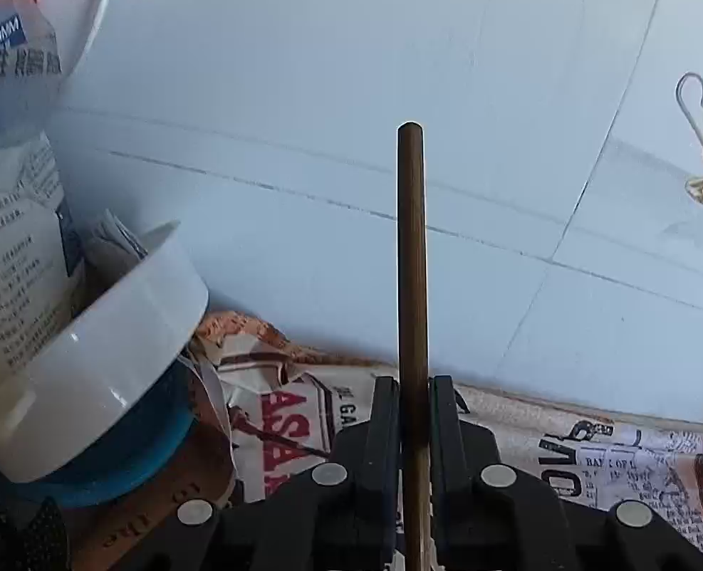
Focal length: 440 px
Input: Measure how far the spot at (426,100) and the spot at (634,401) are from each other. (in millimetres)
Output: 317 mm.
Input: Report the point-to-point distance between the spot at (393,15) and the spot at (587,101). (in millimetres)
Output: 123 mm.
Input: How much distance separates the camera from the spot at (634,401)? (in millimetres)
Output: 329 mm.
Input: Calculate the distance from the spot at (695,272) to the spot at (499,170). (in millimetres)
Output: 177 mm.
